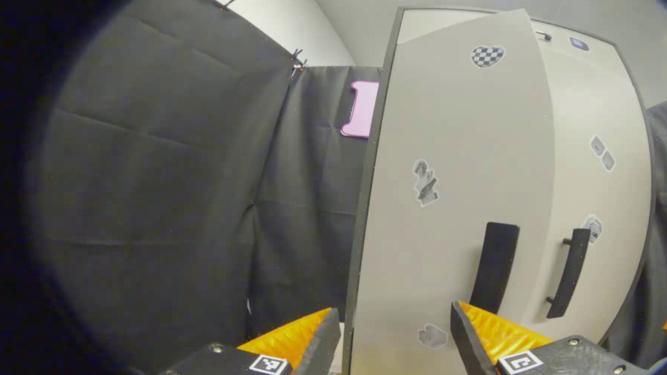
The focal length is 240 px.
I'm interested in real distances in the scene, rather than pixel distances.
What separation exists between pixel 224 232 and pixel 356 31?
2332 mm

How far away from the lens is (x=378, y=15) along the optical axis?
1.628m

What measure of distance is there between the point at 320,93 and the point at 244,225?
80.6 cm

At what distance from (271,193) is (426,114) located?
90.7 centimetres

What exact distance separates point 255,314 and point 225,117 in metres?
1.035

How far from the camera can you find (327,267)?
99.5cm

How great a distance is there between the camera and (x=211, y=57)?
2.496 ft

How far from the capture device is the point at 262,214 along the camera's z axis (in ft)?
3.553

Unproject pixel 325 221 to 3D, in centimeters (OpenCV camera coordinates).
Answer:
(-3.9, 16.6, 102.8)

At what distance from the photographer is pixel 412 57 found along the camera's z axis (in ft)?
1.128

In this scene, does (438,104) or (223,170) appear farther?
(223,170)

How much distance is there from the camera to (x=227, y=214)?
95.5 centimetres

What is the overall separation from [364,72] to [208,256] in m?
1.203

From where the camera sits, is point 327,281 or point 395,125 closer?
point 395,125

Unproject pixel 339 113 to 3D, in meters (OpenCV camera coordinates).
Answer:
(0.016, -0.399, 1.088)

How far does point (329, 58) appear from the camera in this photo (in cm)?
200.1

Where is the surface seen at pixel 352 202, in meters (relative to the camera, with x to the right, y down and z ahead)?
(0.078, 0.074, 1.013)

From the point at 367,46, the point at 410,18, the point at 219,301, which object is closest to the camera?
the point at 410,18

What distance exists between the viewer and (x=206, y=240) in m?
0.858

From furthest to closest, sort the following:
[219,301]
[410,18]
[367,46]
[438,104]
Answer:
[367,46]
[219,301]
[410,18]
[438,104]

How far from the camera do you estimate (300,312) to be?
38.63 inches

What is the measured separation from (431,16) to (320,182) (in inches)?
33.25

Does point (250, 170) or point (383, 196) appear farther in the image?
point (250, 170)
